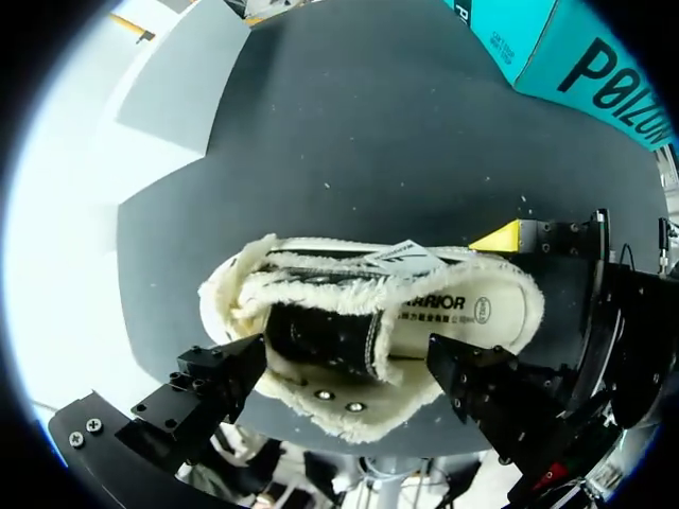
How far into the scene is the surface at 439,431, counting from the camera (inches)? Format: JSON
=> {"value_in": 6.3}
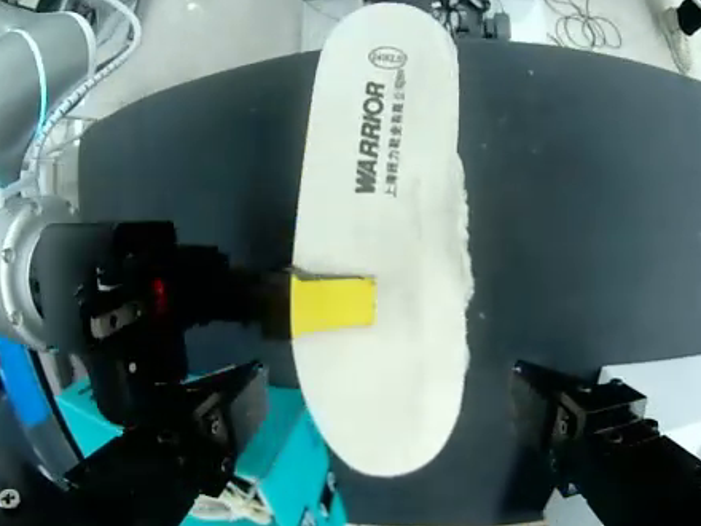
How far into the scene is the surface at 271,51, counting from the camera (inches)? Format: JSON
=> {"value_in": 40.9}
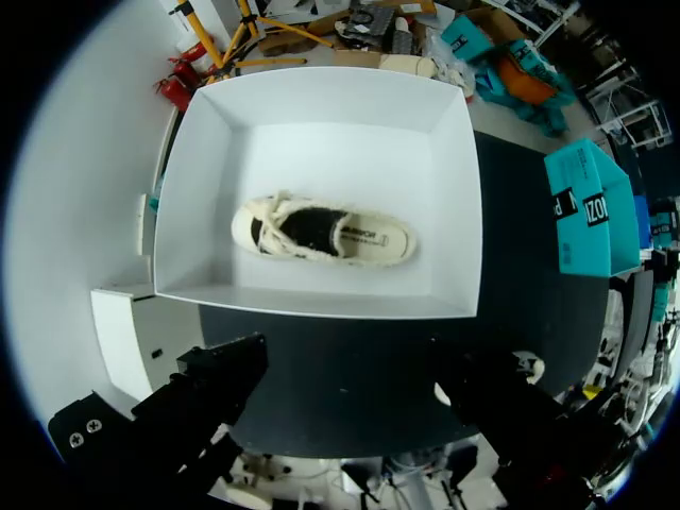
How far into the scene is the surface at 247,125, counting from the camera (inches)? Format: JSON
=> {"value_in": 13.1}
